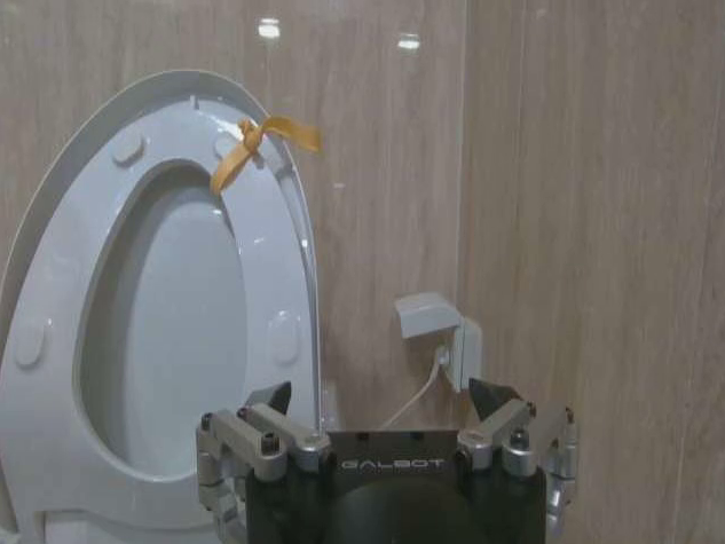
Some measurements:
<question>what depth is the wall socket seen at (456, 355) at</question>
<answer>68.3 centimetres</answer>
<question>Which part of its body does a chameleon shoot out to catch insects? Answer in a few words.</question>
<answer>Its long, sticky tongue</answer>
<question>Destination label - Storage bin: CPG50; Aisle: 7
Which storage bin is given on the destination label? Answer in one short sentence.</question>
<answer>The storage bin is CPG50.</answer>
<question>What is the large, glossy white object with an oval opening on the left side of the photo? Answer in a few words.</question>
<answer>A raised toilet seat</answer>
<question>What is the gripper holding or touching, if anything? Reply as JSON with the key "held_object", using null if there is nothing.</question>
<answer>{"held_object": null}</answer>
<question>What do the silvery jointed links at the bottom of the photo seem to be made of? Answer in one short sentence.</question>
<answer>They seem to be made of metal.</answer>
